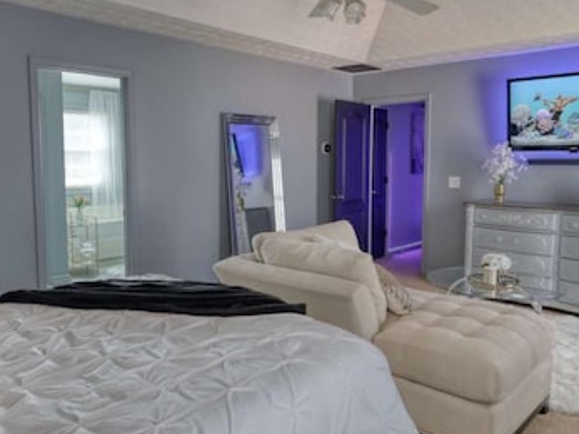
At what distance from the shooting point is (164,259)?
14.5 ft

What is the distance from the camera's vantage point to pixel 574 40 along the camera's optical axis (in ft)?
14.8

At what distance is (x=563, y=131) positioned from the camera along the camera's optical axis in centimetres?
474

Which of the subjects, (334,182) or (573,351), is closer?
(573,351)

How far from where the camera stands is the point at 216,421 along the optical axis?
4.14ft

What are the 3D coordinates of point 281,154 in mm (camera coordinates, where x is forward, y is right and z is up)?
(5414, -100, 703)

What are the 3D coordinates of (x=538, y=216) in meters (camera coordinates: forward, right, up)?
(4.62, 2.30, 0.02)

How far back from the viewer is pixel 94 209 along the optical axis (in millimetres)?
5465

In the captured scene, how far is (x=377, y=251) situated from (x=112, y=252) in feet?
11.7

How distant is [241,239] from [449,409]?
9.80ft

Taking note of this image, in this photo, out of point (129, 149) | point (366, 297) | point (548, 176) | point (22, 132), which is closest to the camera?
point (366, 297)

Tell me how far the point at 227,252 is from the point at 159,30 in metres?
2.19

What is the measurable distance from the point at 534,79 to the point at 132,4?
381 cm

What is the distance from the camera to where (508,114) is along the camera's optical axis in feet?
16.7

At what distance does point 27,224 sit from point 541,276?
14.5 ft

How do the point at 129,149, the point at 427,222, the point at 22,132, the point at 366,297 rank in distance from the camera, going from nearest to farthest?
the point at 366,297, the point at 22,132, the point at 129,149, the point at 427,222

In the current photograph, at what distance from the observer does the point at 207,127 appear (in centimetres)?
466

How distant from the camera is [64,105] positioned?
509 centimetres

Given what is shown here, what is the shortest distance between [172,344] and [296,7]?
3.51 metres

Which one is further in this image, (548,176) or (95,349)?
(548,176)

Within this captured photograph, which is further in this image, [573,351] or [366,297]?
[573,351]

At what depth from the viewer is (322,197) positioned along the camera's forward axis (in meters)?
5.98

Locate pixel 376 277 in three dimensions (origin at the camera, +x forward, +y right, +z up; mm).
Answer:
(2649, 458, -320)
